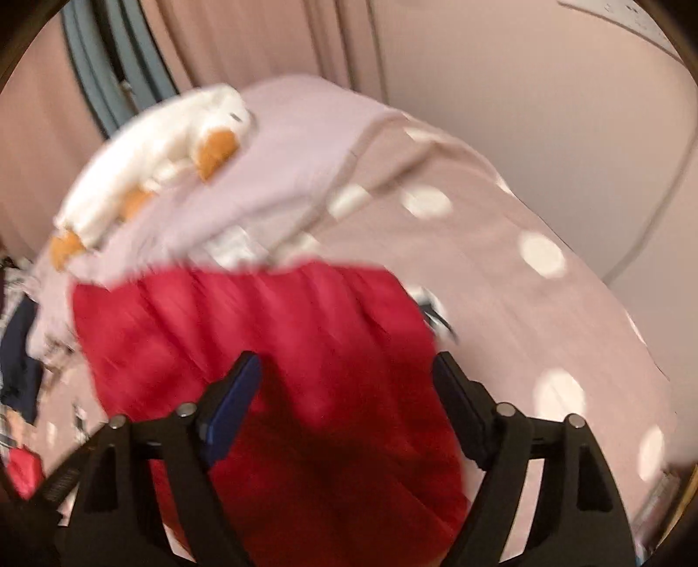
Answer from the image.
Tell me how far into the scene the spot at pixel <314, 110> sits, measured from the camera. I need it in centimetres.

55.9

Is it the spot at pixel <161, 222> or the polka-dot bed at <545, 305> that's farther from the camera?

spot at pixel <161, 222>

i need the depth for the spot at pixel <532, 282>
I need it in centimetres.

26.9

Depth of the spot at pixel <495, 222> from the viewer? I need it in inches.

13.0

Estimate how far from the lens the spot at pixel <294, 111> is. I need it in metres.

0.577

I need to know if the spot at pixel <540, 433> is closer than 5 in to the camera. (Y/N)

Y.

